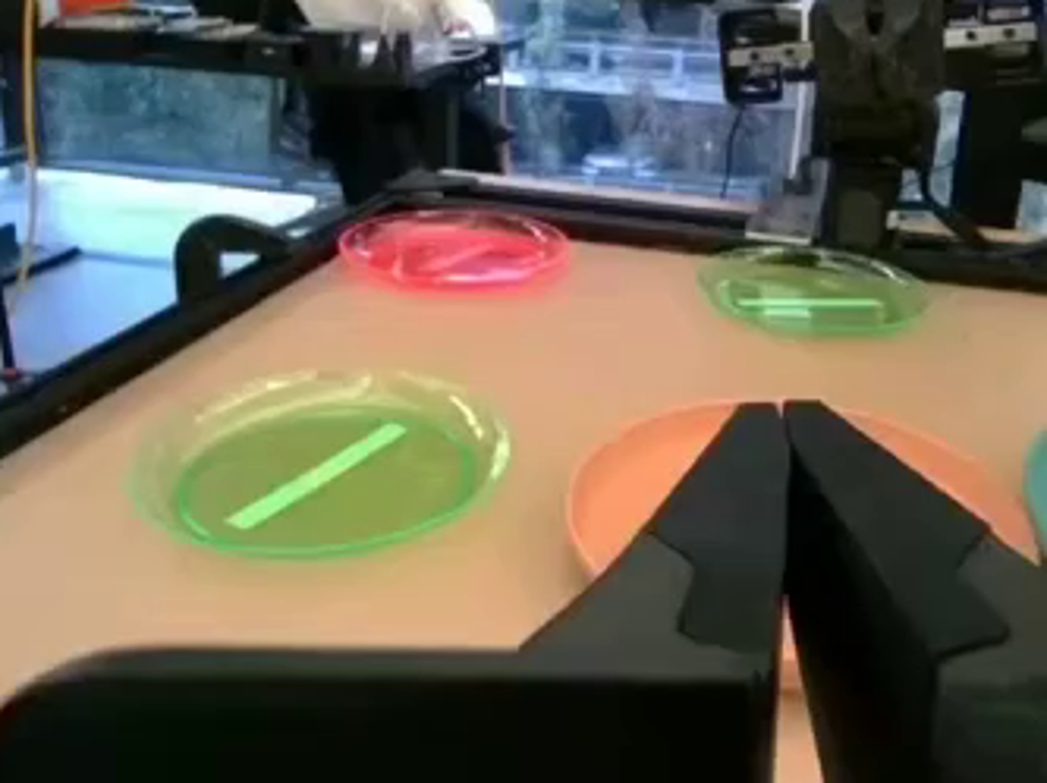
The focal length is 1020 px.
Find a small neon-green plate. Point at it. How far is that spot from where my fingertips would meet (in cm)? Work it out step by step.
Where the fingertips would meet: pixel (773, 443), depth: about 11.0 cm
Small neon-green plate: pixel (325, 463), depth: about 46.5 cm
Forward = object depth - fingertip depth = 46.5 - 11.0 = 35.5 cm
Right of the fingertips: about -17.2 cm
Down from the fingertips: about 7.2 cm
Straight-line distance = sqrt(forward^2 + right^2 + down^2) = sqrt(35.5^2 + (-17.2)^2 + 7.2^2) = 40.1 cm
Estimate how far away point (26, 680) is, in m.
0.332
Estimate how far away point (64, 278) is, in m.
2.877
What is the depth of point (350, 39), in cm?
211.9
